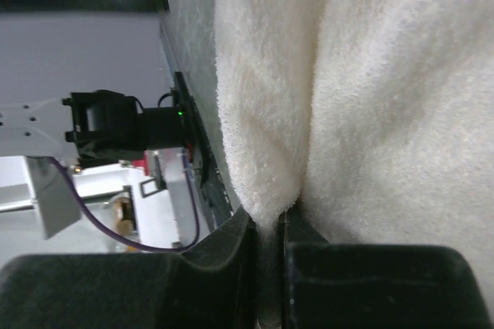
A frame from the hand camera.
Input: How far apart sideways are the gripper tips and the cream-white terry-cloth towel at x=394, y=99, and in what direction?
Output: Close to 1.5 inches right.
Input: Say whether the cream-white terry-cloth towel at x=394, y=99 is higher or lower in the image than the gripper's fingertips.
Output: In the image, the cream-white terry-cloth towel at x=394, y=99 appears higher than the gripper's fingertips.
